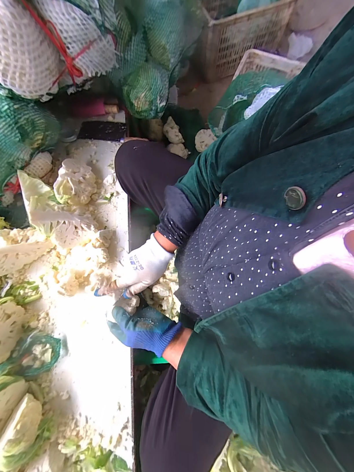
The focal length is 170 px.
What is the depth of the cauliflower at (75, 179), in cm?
52.8
